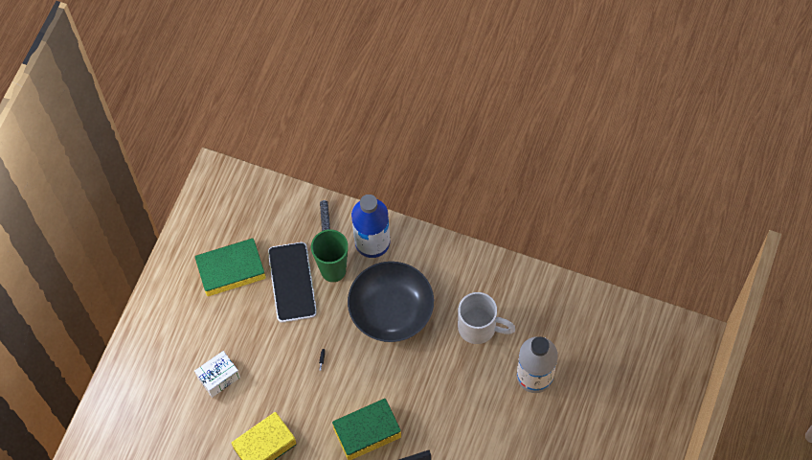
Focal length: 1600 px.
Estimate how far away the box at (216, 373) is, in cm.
272.4
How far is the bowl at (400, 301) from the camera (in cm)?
286.1
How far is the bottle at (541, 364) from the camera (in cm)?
272.4
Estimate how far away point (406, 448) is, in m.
2.76
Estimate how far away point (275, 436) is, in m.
2.73
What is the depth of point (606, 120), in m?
3.70
